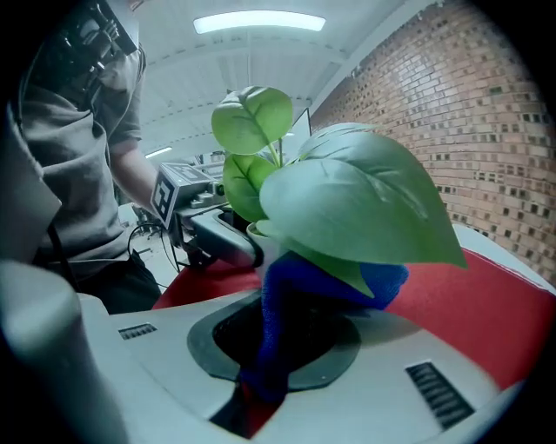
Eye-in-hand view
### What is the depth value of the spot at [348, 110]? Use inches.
62.4 in

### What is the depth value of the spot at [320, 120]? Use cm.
246.6 cm

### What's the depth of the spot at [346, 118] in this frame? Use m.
1.686 m

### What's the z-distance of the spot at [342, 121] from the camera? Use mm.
1802 mm

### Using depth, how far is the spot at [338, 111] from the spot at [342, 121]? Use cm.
23.6 cm

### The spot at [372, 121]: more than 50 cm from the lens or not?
yes

